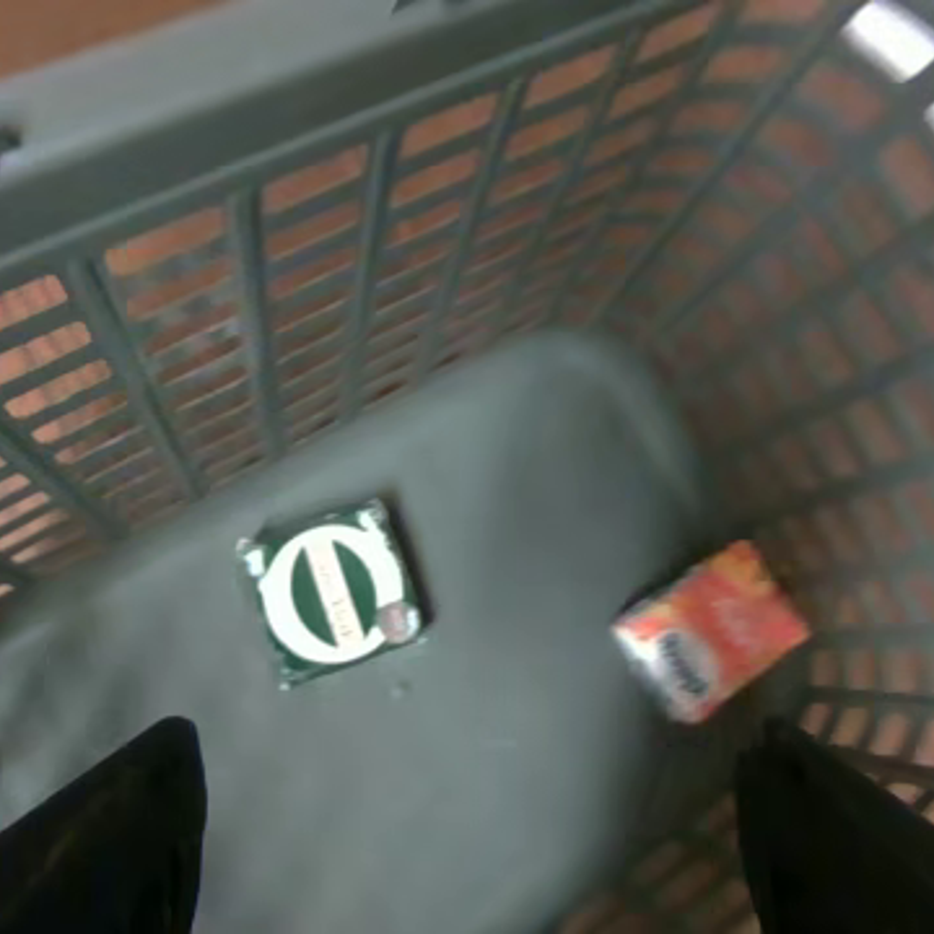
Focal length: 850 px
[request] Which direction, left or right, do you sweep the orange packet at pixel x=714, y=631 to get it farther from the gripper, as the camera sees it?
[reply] right
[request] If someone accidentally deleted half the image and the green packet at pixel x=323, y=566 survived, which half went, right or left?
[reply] right
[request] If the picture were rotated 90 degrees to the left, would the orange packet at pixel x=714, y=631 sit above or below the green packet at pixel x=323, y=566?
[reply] above
